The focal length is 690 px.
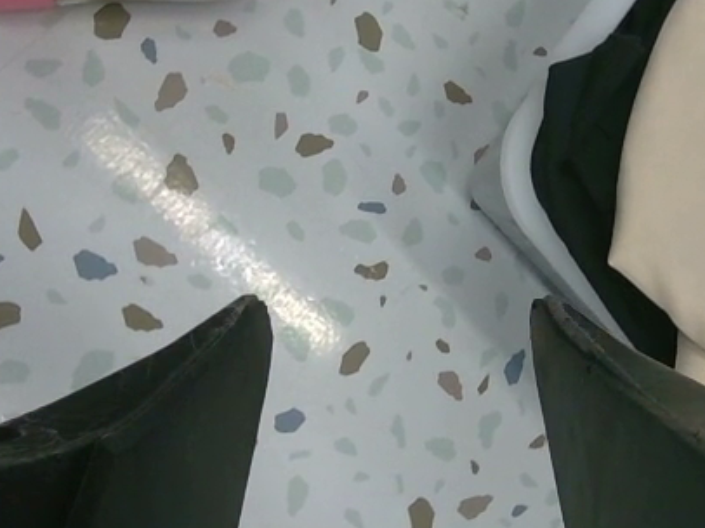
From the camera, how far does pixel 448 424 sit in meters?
0.388

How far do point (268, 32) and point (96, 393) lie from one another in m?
0.284

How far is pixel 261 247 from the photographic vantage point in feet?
1.138

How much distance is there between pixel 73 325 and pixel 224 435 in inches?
8.89

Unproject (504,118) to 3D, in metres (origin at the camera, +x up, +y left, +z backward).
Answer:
(0.086, -0.091, -0.398)

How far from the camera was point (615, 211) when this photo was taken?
276 millimetres

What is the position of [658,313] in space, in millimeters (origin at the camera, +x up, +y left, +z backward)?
(-21, -129, -279)

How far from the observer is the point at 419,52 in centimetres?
37.7

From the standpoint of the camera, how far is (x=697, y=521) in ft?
0.210

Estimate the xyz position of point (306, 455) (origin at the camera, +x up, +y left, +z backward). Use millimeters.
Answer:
(-98, 23, -358)

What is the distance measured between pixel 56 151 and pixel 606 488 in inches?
11.28

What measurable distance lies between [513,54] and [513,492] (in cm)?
26.1

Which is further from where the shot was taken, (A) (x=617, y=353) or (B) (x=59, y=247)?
(B) (x=59, y=247)

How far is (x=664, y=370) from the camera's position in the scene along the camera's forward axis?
96 millimetres

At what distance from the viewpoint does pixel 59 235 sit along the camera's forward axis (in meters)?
0.313

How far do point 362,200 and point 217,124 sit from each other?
8.4 centimetres

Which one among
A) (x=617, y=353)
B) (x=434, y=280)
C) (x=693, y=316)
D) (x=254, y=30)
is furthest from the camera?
(x=434, y=280)

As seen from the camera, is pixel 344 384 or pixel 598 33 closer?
pixel 598 33

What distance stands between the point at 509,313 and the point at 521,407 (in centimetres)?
5.7

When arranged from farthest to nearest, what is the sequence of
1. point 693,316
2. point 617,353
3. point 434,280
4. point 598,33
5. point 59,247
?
point 434,280, point 59,247, point 598,33, point 693,316, point 617,353

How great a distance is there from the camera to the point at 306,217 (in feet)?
1.165

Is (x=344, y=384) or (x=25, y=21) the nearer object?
(x=25, y=21)

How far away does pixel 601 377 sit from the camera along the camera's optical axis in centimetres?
9.5
